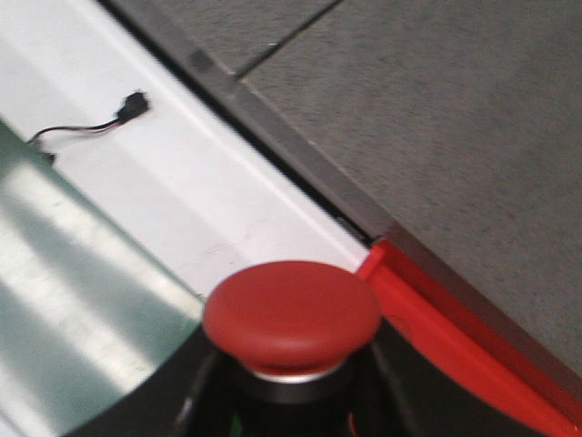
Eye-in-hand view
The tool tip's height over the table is 340 millimetres.
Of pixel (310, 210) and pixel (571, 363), pixel (571, 363) is higher.
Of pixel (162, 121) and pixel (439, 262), pixel (439, 262) is higher.
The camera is 454 millimetres above the table.
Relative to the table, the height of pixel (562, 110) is 92 millimetres.
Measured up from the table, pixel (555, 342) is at 95 millimetres.
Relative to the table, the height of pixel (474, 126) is 92 millimetres.
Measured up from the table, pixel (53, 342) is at 66 millimetres.
